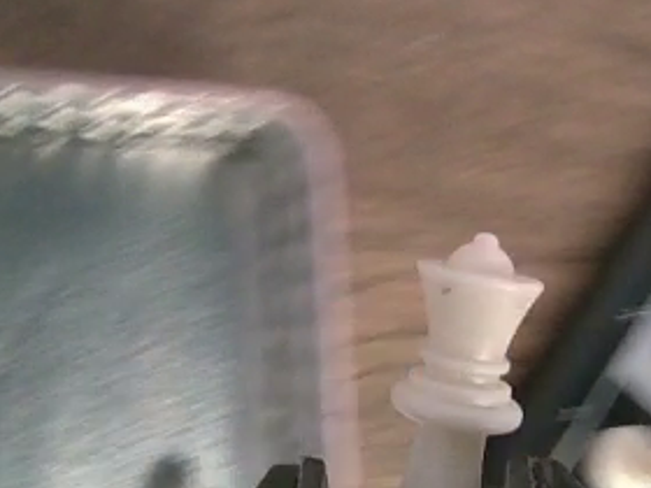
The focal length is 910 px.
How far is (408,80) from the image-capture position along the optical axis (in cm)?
23.9

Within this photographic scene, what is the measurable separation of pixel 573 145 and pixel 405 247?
0.060m

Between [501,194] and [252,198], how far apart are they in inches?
2.71

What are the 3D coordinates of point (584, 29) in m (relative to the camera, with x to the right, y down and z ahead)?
(0.076, -0.063, 0.258)

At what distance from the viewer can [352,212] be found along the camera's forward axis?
230 millimetres

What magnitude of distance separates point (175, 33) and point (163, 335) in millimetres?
72

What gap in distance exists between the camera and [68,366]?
0.669 feet

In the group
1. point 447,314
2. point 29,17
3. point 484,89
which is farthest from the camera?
point 484,89

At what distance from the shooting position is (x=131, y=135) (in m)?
0.207

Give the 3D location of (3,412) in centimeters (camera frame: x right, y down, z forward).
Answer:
(-6.7, 3.5, 19.9)

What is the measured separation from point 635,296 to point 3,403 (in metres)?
0.153

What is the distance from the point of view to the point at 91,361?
0.205 metres

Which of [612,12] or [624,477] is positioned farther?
[612,12]

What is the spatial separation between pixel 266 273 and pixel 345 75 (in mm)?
56

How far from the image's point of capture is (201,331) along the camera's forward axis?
21.3 centimetres

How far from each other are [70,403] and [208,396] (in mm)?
29

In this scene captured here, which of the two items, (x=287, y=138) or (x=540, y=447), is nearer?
(x=287, y=138)

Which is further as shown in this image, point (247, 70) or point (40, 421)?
point (247, 70)

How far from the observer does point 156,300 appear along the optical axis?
8.29 inches

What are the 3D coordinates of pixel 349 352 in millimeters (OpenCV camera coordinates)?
(6, 26, 226)

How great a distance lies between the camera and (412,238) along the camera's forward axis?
23.4cm

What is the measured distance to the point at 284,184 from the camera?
199 mm

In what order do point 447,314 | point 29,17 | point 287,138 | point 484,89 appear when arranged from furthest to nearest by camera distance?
point 484,89
point 29,17
point 287,138
point 447,314
